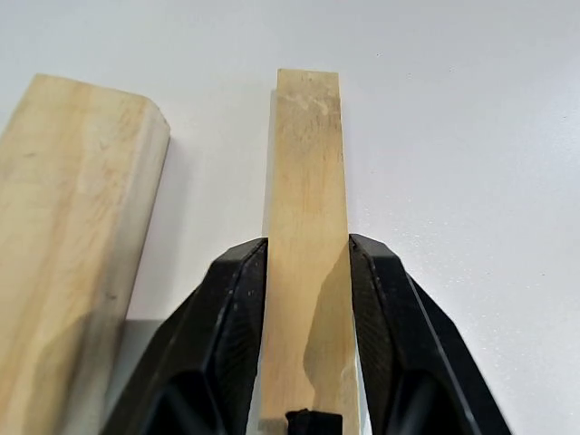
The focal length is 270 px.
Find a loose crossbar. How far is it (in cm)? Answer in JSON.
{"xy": [305, 172], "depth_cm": 10.7}
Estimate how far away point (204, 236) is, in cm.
11.1
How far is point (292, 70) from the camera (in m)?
0.130
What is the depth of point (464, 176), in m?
0.130
